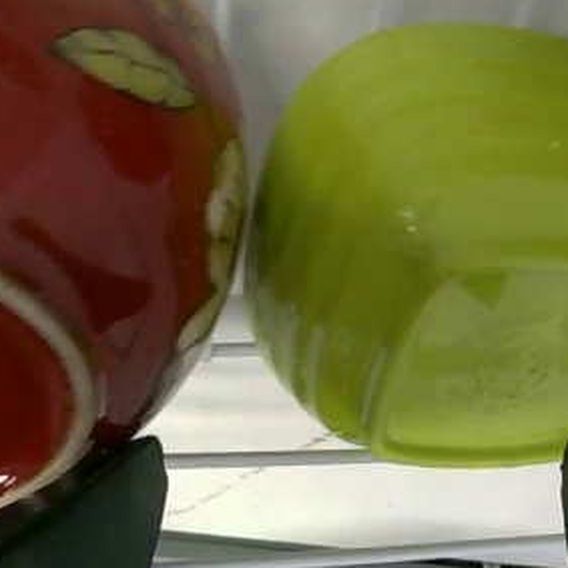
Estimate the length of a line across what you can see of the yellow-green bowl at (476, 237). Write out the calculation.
Actual size ≈ 9.2 cm
Edge pixels: (446, 463), (501, 29)
Size in the image = √((501 - 446)² + (463 - 29)²) = 437 px
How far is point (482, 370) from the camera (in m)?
0.160
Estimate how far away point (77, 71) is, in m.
0.107
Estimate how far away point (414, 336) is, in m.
0.147
